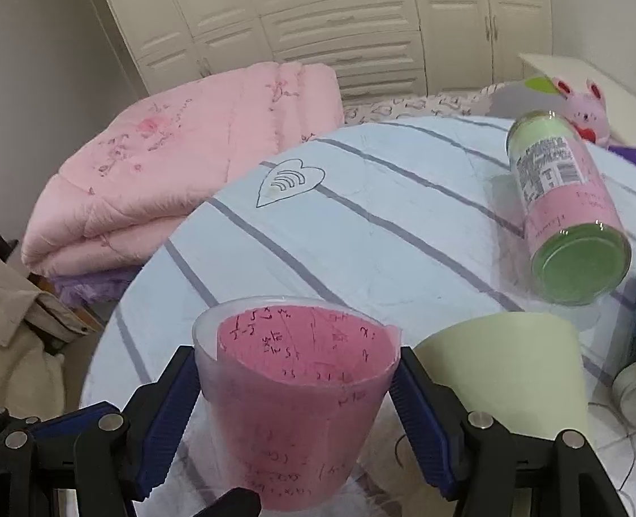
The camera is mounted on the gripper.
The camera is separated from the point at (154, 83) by 68.4 in.
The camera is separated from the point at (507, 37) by 55.1 in.
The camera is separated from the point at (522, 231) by 8.7 in.
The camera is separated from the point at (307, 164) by 12.8 in.
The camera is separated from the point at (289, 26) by 59.6 in.
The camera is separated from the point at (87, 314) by 37.8 in.
